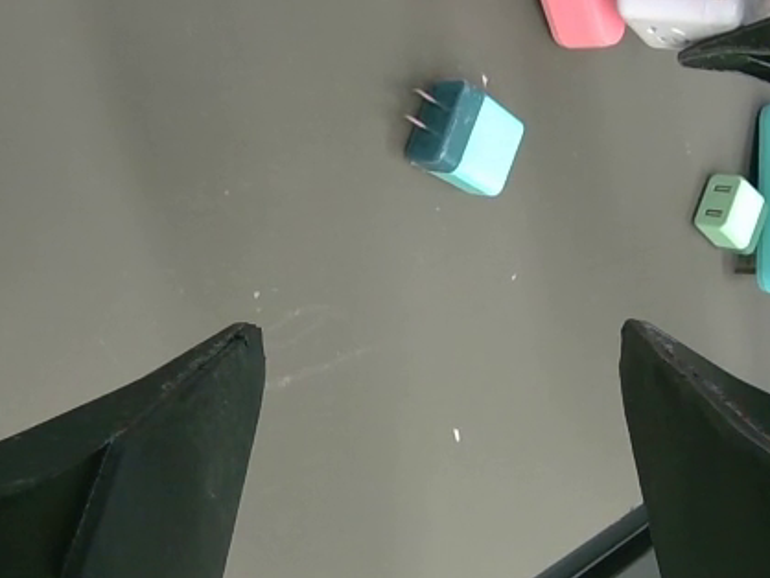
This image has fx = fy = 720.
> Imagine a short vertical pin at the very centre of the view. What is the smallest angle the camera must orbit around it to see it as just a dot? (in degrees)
35 degrees
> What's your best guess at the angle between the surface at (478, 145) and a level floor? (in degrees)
3 degrees
